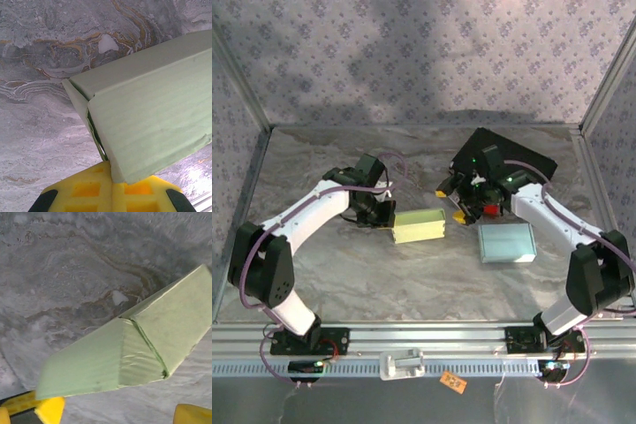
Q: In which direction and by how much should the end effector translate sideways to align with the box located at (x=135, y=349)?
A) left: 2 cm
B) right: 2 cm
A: B)
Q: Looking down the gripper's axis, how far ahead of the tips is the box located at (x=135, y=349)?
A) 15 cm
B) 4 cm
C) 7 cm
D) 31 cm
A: B)
